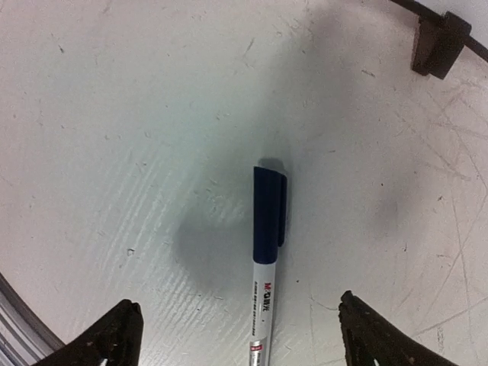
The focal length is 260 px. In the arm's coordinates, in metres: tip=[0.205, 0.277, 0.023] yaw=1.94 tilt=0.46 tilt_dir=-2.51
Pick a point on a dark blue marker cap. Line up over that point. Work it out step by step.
Dark blue marker cap: pixel (270, 183)
Where the gripper would land: (249, 288)
Error right in the picture: about 0.009 m
Error up in the picture: about 0.051 m
Picture right, in the arm's axes = (cos(yaw), sin(yaw)) = (cos(1.94), sin(1.94)) = (-0.361, 0.933)
Picture up, in the arm's axes = (-sin(yaw), cos(yaw)) = (-0.933, -0.361)
Move = error right * picture right + error up * picture up = 0.009 * (-0.361, 0.933) + 0.051 * (-0.933, -0.361) = (-0.051, -0.010) m
Target = tip + move = (0.205, 0.277) + (-0.051, -0.010) = (0.154, 0.267) m
Length of the move = sqrt((-0.051)^2 + (-0.010)^2) = 0.052 m
Already lined up (within 0.02 m)? 0.052 >= 0.02, so no
